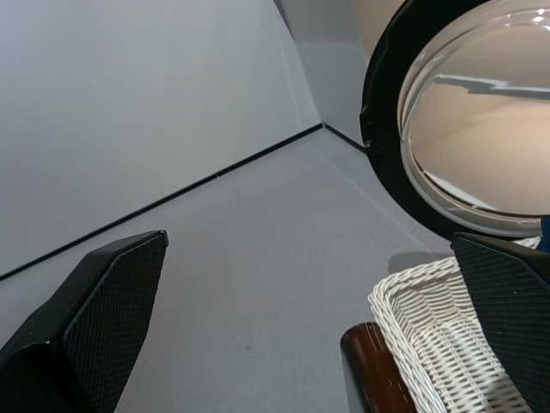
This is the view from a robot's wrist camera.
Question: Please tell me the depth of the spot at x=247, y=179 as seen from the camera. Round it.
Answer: approximately 167 cm

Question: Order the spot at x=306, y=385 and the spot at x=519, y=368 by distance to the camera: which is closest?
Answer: the spot at x=519, y=368

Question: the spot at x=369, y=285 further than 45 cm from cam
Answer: yes

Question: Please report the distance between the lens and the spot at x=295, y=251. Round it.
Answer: approximately 106 cm

